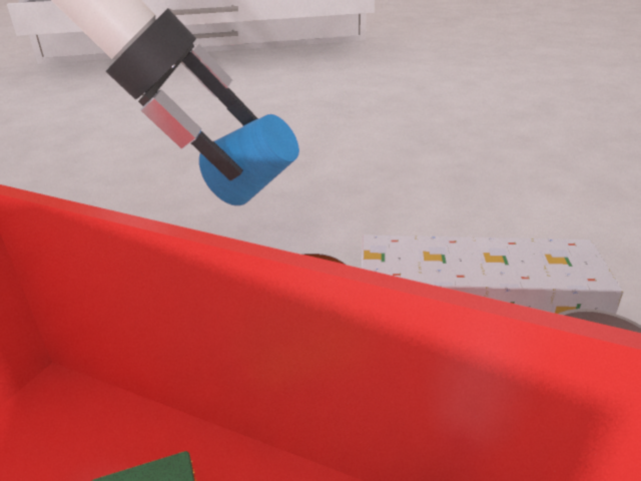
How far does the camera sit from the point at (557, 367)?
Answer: Approximately 0.259 meters.
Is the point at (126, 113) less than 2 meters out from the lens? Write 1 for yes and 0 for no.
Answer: 1
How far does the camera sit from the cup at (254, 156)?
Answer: Approximately 0.510 meters.
